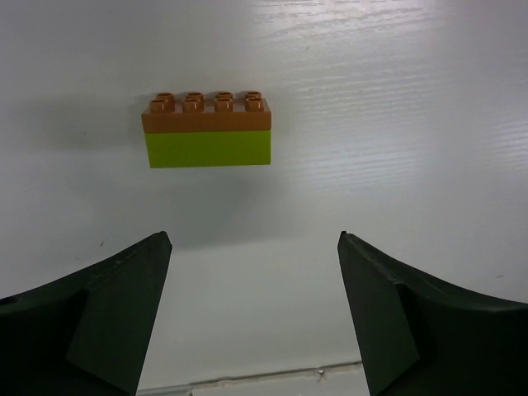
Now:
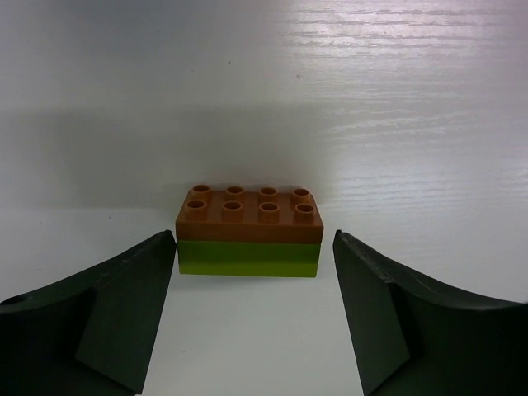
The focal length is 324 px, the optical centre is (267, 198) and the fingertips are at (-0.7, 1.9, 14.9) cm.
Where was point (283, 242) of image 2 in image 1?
[238, 129]
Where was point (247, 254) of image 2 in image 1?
[208, 143]
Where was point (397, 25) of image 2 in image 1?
out of view
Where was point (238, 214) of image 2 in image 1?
[196, 106]
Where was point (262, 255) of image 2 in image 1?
[221, 143]
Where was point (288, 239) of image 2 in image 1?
[242, 126]
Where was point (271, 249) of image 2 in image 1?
[228, 137]
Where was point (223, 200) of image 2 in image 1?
[183, 99]
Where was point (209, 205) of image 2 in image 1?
[171, 105]
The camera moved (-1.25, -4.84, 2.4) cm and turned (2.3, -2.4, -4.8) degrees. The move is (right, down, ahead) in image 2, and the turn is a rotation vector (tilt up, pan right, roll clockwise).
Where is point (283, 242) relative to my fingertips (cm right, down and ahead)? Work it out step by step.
Match in image 1: (238, 129)
Lens distortion: small
Corrected for the turn = (238, 129) rotated by (-2.3, 2.4, 4.8) degrees = (257, 141)
Disparity in y = 141 - 242 = -101 px
Pixels from centre = 141 - 198 = -57 px
Depth = (focal length × move down - pixels from centre × move ahead) / disparity = (324 × (-4.84) - (-57) × 2.4) / (-101) = (-1568.16 - (-136.8)) / (-101) = -1431.36 / (-101) = 14.2 cm
Right of the camera = (x - centre x) × depth / focal length = (283 - 267) × 14.2 / 324 = 0.7 cm
Down from the camera = (y - centre y) × depth / focal length = (242 - 198) × 14.2 / 324 = 1.9 cm
From the fingertips = (right, down, depth) - fingertips = (0.7, 1.9, 14.2) - (-0.7, 1.9, 14.9) = (1.4, 0.0, -0.7) cm
Between the fingers? yes
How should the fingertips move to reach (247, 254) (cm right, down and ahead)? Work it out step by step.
Match in image 1: (208, 143)
Lens distortion: small
Corrected for the turn = (208, 143) rotated by (-2.3, 2.4, 4.8) degrees = (226, 152)
Disparity in y = 152 - 254 = -102 px
Pixels from centre = 152 - 198 = -46 px
Depth = (focal length × move down - pixels from centre × move ahead) / disparity = (324 × (-4.84) - (-46) × 2.4) / (-102) = (-1568.16 - (-110.4)) / (-102) = -1457.76 / (-102) = 14.3 cm
Right of the camera = (x - centre x) × depth / focal length = (247 - 267) × 14.3 / 324 = -0.9 cm
Down from the camera = (y - centre y) × depth / focal length = (254 - 198) × 14.3 / 324 = 2.5 cm
From the fingertips = (right, down, depth) - fingertips = (-0.9, 2.5, 14.3) - (-0.7, 1.9, 14.9) = (-0.2, 0.6, -0.6) cm
Between the fingers? yes
